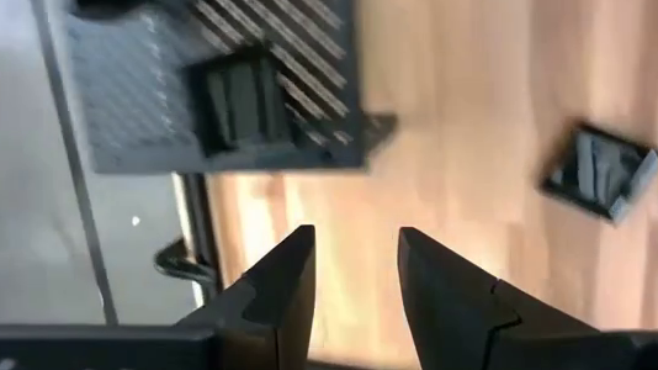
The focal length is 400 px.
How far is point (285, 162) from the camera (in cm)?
25.0
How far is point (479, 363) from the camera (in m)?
0.064
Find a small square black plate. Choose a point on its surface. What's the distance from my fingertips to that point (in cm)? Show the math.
Where the fingertips would meet: pixel (363, 248), depth ≈ 11.0 cm
Small square black plate: pixel (608, 167), depth ≈ 30.0 cm
Forward = object depth - fingertip depth = 30.0 - 11.0 = 19.0 cm
Right of the fingertips ≈ 20.4 cm
Down from the fingertips ≈ -2.8 cm
Straight-line distance = √(forward² + right² + down²) = √(19.0² + 20.4² + (-2.8)²) = 28.0 cm
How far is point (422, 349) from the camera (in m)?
0.088
